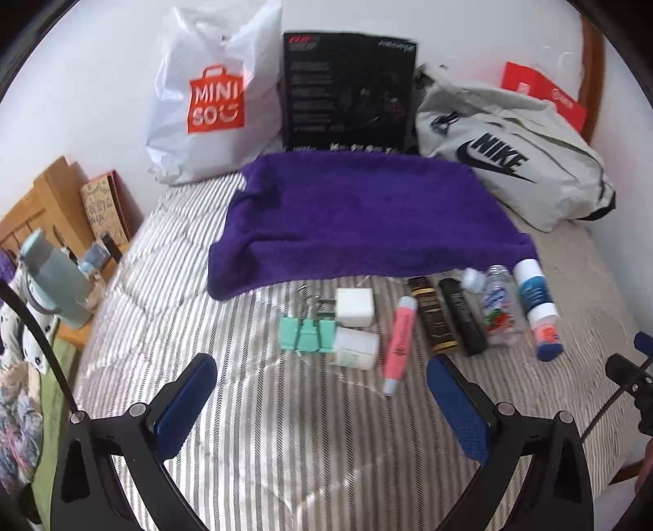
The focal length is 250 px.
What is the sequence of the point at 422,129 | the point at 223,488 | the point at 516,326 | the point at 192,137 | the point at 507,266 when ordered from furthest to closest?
the point at 422,129 > the point at 192,137 > the point at 507,266 > the point at 516,326 > the point at 223,488

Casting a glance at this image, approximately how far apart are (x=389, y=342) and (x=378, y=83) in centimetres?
37.3

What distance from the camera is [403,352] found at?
0.176m

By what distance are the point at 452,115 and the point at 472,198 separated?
0.156 m

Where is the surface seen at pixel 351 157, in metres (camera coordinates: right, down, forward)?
(0.042, -0.186, 0.334)

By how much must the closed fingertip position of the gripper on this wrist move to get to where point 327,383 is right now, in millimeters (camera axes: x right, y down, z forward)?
(3, 38, 42)

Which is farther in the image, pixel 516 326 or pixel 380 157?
pixel 380 157

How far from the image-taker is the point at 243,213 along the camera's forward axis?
23.9cm

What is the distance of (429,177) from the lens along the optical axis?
339 mm

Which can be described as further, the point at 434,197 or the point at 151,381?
the point at 434,197

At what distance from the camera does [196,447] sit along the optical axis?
0.136 m

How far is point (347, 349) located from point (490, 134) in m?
0.387

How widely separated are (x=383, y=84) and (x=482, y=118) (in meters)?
0.174

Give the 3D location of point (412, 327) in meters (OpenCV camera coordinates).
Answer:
(0.071, 0.035, 0.189)

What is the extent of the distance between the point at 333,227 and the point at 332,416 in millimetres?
189

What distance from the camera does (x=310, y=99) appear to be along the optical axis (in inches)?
12.45

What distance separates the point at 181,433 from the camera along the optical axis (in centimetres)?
6.7

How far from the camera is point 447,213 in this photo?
294 millimetres

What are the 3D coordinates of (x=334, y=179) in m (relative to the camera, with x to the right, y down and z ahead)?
(0.016, -0.148, 0.336)

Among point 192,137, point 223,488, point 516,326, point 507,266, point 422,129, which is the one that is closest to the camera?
point 223,488

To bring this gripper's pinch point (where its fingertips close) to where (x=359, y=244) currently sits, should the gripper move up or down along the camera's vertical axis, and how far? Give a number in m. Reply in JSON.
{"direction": "up", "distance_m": 0.068}

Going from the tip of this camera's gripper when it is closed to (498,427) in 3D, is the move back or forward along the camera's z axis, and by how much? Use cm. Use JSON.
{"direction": "back", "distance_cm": 7.5}

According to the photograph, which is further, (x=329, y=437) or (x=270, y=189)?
(x=270, y=189)

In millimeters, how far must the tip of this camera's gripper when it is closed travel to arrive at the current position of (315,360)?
59

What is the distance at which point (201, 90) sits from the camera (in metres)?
0.236

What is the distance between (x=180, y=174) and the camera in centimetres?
33.3

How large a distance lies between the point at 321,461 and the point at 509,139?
0.462 meters
